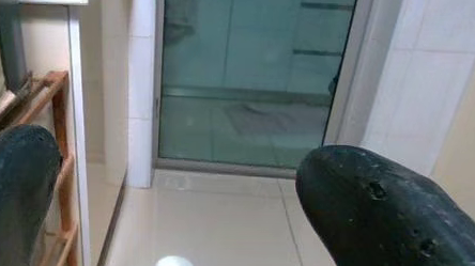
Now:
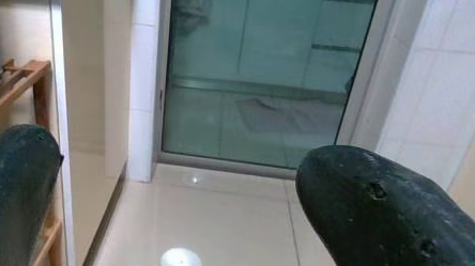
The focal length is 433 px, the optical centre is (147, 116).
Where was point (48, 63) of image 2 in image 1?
[66, 73]
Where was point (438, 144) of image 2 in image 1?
[416, 136]
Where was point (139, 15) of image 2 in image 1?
[136, 28]
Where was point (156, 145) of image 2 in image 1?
[154, 152]
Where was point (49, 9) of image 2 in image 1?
[68, 23]
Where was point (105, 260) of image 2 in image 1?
[114, 263]
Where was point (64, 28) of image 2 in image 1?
[81, 40]
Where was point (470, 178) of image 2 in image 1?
[446, 166]
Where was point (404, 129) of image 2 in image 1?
[386, 124]
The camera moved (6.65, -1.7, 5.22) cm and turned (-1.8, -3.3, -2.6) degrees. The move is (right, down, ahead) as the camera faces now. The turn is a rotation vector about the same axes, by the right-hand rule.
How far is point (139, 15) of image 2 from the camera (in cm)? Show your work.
Match in image 1: (136, 28)
Lens distortion: small
Corrected for the turn = (136, 28) rotated by (1.8, 3.3, 2.6) degrees = (165, 14)
Shift in x = 165 - 139 = 26 px
Pixels from centre = 165 - 147 = 18 px
Depth = (focal length * move right - pixels from centre * move ahead) / shift = (433 * 6.65 - 18 * 5.22) / 26 = (2879.45 - 93.96) / 26 = 2785.49 / 26 = 107.1 cm
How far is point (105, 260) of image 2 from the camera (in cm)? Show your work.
Match in image 1: (114, 263)
Lens distortion: small
Corrected for the turn = (114, 263) rotated by (1.8, 3.3, 2.6) degrees = (133, 246)
Shift in x = 133 - 105 = 28 px
Pixels from centre = 133 - 147 = -14 px
Depth = (focal length * move right - pixels from centre * move ahead) / shift = (433 * 6.65 - (-14) * 5.22) / 28 = (2879.45 - (-73.08)) / 28 = 2952.53 / 28 = 105.4 cm
